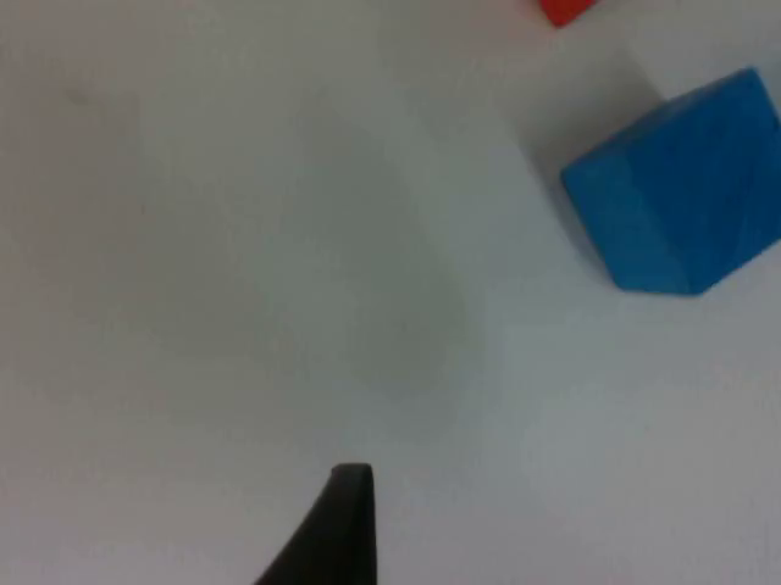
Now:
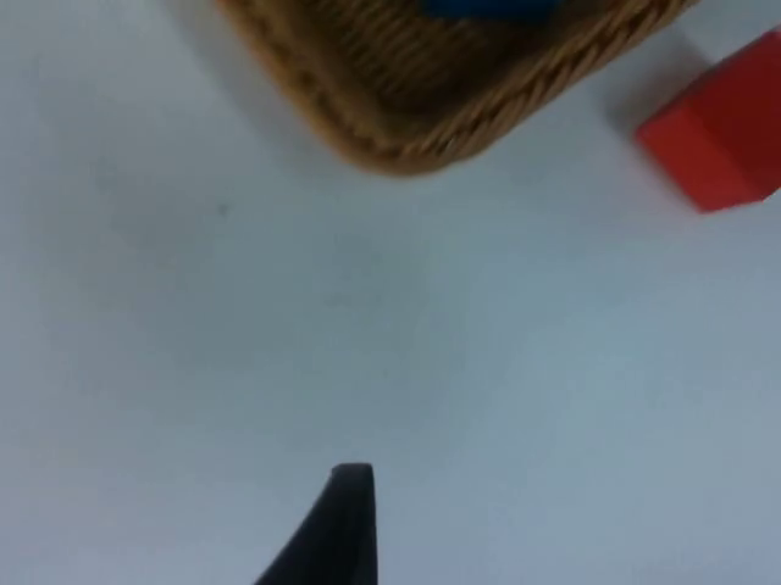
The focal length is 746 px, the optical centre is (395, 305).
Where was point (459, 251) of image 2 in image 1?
[252, 48]
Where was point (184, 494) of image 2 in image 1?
out of view
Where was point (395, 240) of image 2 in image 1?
[168, 24]
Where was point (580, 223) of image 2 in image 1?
[408, 29]
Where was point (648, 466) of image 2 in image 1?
[469, 333]
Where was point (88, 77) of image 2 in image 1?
out of view
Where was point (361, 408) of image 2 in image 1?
[111, 240]
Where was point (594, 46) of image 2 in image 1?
out of view
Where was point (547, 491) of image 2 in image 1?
[346, 357]
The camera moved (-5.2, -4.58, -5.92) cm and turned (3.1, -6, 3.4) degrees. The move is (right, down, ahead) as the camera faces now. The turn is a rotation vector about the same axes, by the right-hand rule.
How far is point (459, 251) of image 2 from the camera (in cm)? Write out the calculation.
Match in image 1: (252, 48)
Lens distortion: small
Corrected for the turn = (252, 48) rotated by (-3.1, 6, -3.4) degrees = (320, 102)
Parallax in y = 102 - 251 = -149 px
Pixels from centre = 102 - 305 = -203 px
Depth = (focal length · move down - pixels from centre · move ahead) / parallax = (746 · (-4.58) - (-203) · (-5.92)) / (-149) = (-3416.68 - 1201.76) / (-149) = -4618.44 / (-149) = 31.0 cm
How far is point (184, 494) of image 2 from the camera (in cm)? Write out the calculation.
Match in image 1: out of view, so can't triangulate
Depth by eye ≈ 30.3 cm
